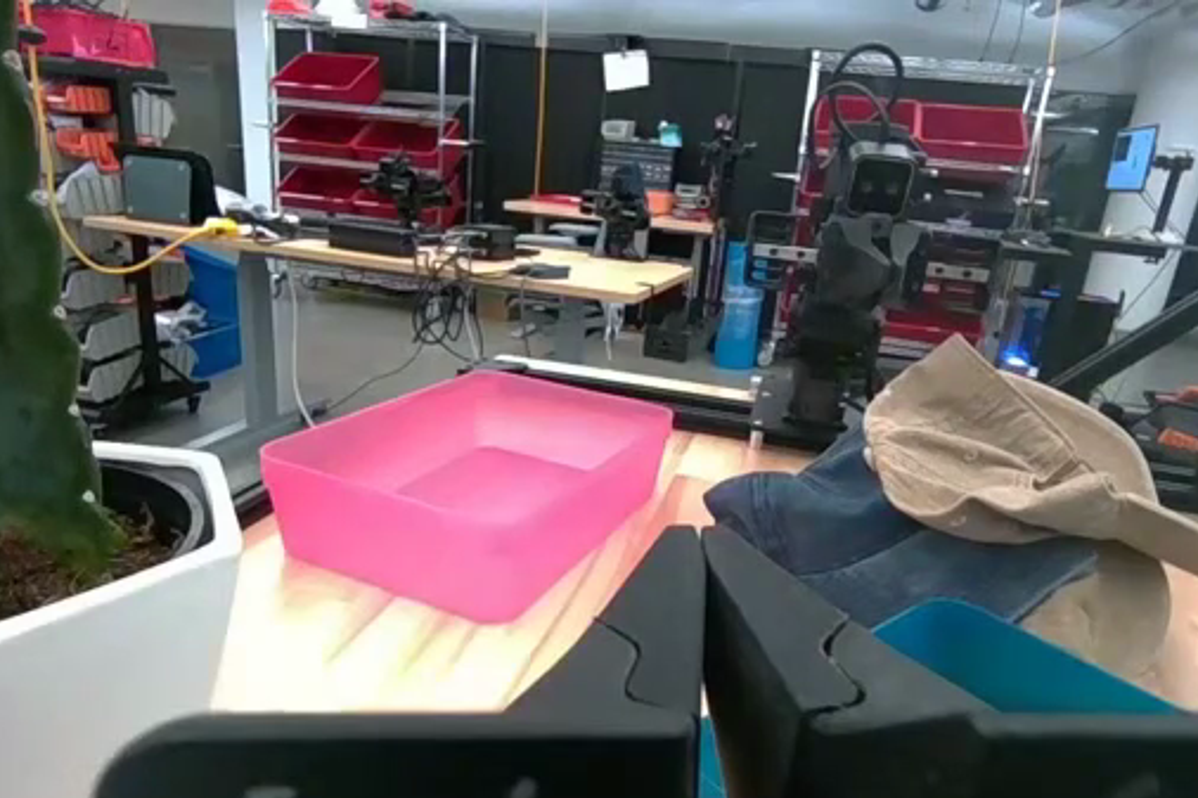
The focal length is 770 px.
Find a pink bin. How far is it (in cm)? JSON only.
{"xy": [472, 486], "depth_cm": 61.0}
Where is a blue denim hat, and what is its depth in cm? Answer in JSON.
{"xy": [860, 531], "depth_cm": 45.6}
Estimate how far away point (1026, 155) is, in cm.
434.2
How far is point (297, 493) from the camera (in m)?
0.463
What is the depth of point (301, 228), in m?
2.498
